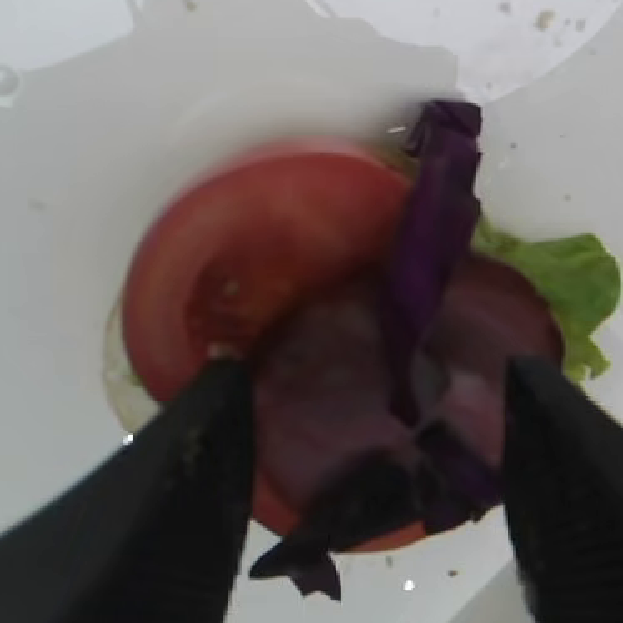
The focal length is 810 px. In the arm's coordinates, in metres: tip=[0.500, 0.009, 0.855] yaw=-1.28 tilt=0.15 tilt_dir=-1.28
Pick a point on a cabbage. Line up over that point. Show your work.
Cabbage: at (423, 287)
Spot straight below the gripper: (359, 339)
Error right in the picture ≈ 0.011 m
Error up in the picture ≈ 0.010 m
Picture right, in the arm's axes = (cos(yaw), sin(yaw)) = (cos(-1.28), sin(-1.28)) = (0.287, -0.958)
Picture up, in the arm's axes = (-sin(yaw), cos(yaw)) = (0.958, 0.287)
Move = error right × picture right + error up × picture up = 0.011 × (0.287, -0.958) + 0.010 × (0.958, 0.287) = (0.013, -0.008) m
New position = tip + move = (0.500, 0.009) + (0.013, -0.008) = (0.513, 0.001) m
Length of the move = √(0.013² + (-0.008)²) = 0.015 m
Lined up before the move (within 0.02 m)? 0.015 < 0.02, so yes
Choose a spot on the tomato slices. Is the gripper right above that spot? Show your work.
Tomato slices: at (249, 260)
Spot straight below the gripper: (359, 339)
Error right in the picture ≈ -0.018 m
Error up in the picture ≈ 0.013 m
Picture right, in the arm's axes = (cos(yaw), sin(yaw)) = (cos(-1.28), sin(-1.28)) = (0.287, -0.958)
Picture up, in the arm's axes = (-sin(yaw), cos(yaw)) = (0.958, 0.287)
Move = error right × picture right + error up × picture up = -0.018 × (0.287, -0.958) + 0.013 × (0.958, 0.287) = (0.007, 0.021) m
New position = tip + move = (0.500, 0.009) + (0.007, 0.021) = (0.507, 0.030) m
Length of the move = √(0.007² + 0.021²) = 0.022 m
Lined up (within 0.02 m)? 0.022 ≥ 0.02, so no
